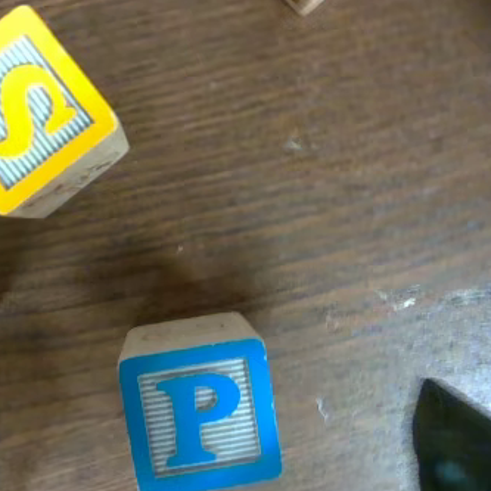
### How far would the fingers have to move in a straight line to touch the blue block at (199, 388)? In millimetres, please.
7

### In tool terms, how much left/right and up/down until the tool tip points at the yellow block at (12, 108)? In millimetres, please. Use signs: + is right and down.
(-34, -55)

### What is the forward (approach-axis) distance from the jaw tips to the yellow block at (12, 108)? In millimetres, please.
27

